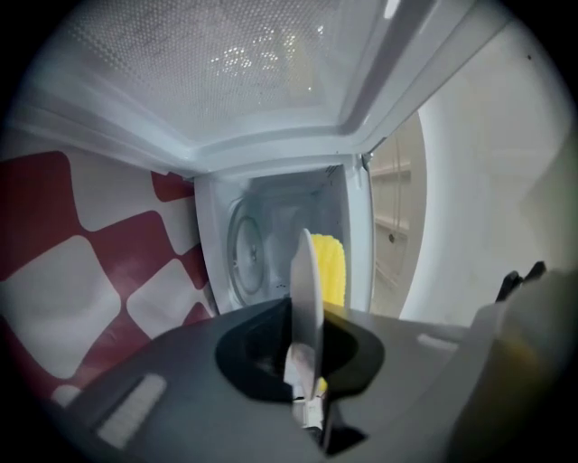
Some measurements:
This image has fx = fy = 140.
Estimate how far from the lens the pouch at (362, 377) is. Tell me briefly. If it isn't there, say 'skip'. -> skip
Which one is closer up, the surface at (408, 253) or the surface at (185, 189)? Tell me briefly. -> The closer one is the surface at (185, 189).
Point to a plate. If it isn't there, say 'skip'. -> (304, 290)
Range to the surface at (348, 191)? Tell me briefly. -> Depth: 159 millimeters.
